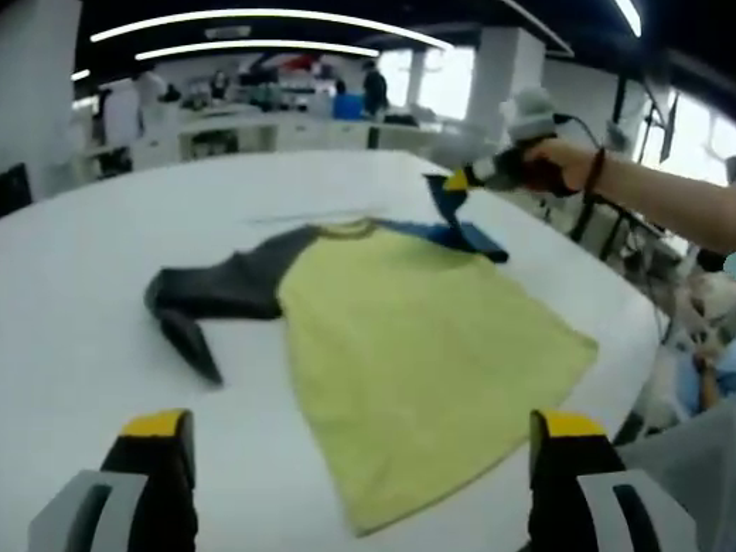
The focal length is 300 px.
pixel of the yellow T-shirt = column 418, row 344
